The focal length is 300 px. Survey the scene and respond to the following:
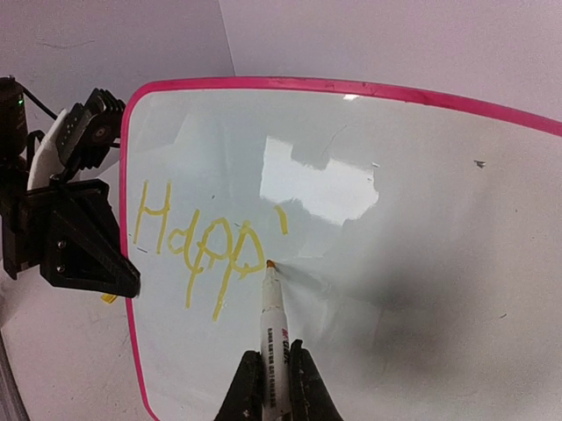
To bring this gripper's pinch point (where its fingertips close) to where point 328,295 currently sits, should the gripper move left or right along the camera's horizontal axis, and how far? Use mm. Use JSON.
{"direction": "right", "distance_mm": 23}

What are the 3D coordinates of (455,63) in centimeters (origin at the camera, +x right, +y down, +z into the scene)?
(27.6, -22.6, 36.8)

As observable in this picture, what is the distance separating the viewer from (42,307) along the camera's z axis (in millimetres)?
352

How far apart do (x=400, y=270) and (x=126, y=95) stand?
632 millimetres

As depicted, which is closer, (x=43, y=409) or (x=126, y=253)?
(x=126, y=253)

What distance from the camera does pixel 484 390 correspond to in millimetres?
109

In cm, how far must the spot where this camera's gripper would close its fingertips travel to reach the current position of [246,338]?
6.7

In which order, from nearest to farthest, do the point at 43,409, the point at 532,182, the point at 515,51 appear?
the point at 532,182 → the point at 43,409 → the point at 515,51

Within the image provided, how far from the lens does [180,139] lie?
0.149 meters

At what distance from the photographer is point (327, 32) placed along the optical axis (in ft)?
1.616

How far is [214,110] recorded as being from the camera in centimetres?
13.8

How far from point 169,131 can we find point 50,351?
14.64 inches

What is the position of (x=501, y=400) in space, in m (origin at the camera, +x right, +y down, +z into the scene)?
(0.119, 0.099, 0.105)

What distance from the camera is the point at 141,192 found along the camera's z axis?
6.53 inches

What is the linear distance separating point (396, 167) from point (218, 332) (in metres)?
0.129

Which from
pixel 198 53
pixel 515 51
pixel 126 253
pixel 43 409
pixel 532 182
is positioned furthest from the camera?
pixel 198 53

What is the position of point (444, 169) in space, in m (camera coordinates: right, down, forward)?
(0.067, -0.016, 0.106)

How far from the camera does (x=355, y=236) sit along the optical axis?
0.125 m

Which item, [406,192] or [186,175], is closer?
[406,192]

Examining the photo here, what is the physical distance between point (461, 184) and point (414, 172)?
21mm

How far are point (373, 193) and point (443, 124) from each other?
4.0 cm

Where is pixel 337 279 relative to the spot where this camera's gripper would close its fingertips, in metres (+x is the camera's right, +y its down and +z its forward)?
(0.026, -0.021, 0.037)

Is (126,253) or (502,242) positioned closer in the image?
(502,242)

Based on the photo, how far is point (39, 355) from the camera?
0.296 metres

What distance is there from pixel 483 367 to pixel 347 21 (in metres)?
0.533

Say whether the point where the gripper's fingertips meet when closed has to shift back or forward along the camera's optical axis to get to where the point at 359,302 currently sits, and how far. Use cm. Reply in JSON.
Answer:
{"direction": "forward", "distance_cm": 3.5}

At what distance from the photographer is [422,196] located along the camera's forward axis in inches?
4.37
